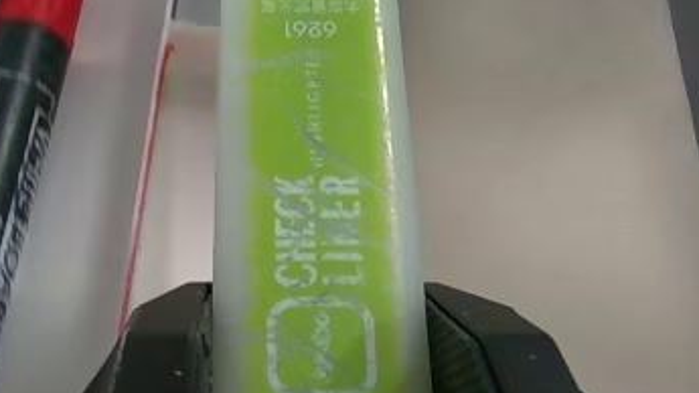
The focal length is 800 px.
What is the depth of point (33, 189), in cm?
15.3
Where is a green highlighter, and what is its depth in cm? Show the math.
Pixel: (313, 276)
Edges: (215, 338), (426, 338)
Span in pixels = 426 − 215 = 211 px
True span ≈ 2.3 cm
Distance from the camera = focal length × true span ÷ span in pixels = 800 × 2.3 ÷ 211 = 8.7 cm
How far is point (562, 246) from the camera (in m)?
0.180
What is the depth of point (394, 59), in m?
0.104
